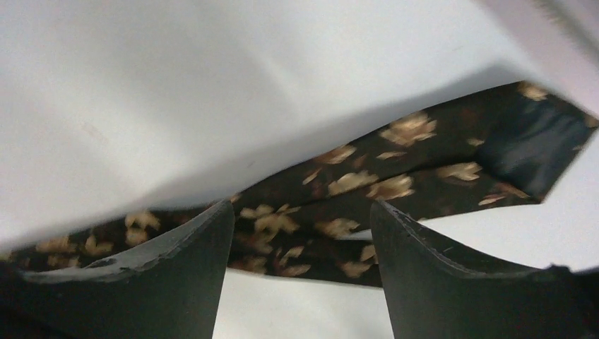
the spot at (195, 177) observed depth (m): 0.24
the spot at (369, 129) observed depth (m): 0.20
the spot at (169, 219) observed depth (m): 0.24
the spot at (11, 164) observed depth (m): 0.26
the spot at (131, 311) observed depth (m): 0.06
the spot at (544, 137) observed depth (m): 0.18
